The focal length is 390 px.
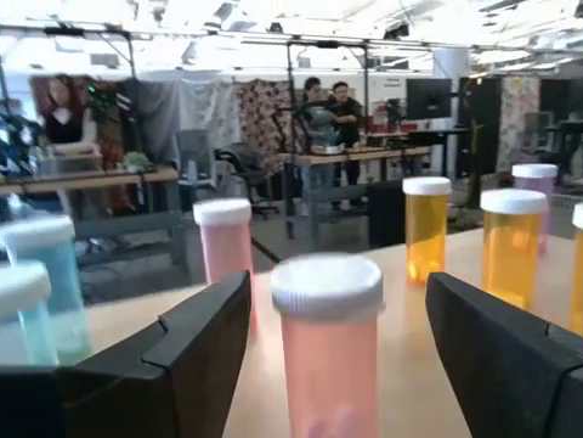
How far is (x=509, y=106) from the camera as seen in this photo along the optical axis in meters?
4.438

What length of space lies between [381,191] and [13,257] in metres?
3.098

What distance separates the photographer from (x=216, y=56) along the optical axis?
3.778 m

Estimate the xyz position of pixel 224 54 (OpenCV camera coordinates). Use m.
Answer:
(-0.638, -1.571, 3.787)

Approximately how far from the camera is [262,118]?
3.868 m

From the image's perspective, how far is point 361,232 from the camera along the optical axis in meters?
3.618

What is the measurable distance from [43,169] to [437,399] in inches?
107.81

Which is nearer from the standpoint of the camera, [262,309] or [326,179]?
[262,309]

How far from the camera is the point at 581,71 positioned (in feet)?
13.591

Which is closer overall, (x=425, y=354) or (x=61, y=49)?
(x=425, y=354)

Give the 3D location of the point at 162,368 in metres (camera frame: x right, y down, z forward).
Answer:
(-0.019, 0.022, 0.058)

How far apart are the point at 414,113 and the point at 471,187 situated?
4.462 feet

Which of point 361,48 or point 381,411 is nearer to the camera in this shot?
point 381,411

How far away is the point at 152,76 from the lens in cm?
349.9

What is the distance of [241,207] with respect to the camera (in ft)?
0.601

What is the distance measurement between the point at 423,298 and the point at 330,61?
4350 mm

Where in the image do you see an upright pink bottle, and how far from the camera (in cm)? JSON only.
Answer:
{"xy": [327, 335], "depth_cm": 8.9}

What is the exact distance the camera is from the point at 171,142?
3606 millimetres
